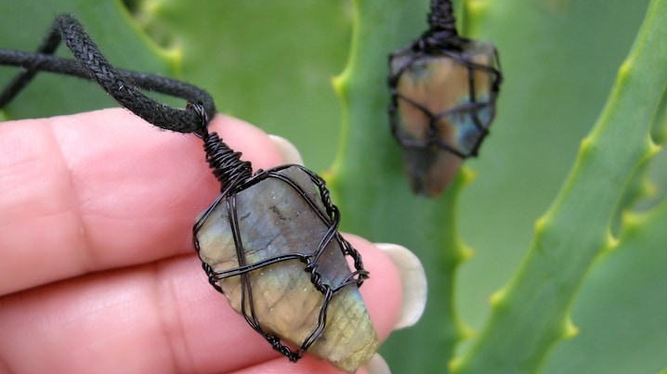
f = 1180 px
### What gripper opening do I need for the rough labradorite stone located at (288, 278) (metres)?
0.017 m.

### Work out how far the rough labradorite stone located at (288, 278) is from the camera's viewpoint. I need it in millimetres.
167 mm.

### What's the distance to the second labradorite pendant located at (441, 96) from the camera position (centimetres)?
19.1 cm.

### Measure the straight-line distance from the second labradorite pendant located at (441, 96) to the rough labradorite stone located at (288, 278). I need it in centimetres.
4.4 cm.

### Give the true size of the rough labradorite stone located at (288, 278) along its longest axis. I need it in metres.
0.030 m.

